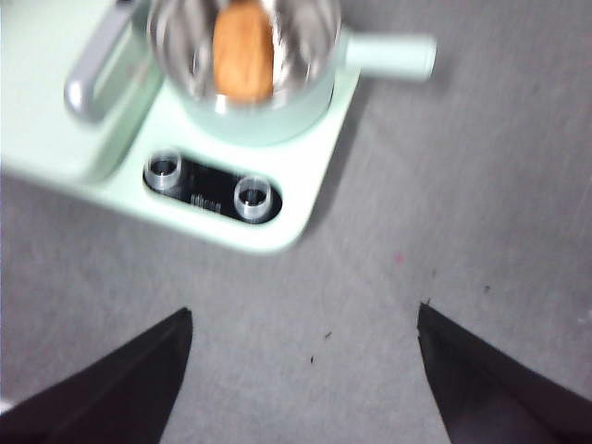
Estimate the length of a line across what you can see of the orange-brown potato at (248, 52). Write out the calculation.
True size ≈ 5.0 cm
Endpoints: (213, 52), (273, 52)
Size in pixels = 273 - 213 = 60 px
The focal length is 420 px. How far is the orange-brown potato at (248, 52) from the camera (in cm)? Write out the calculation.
Depth = focal length * true size / size in pixels = 420 * 5.0 / 60 = 35.0 cm
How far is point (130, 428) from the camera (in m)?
0.088
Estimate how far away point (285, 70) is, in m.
0.390
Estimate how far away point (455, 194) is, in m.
0.446
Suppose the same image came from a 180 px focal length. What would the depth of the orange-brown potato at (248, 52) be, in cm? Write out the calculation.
Depth = focal length * true size / size in pixels = 180 * 5.0 / 60 = 15.0 cm
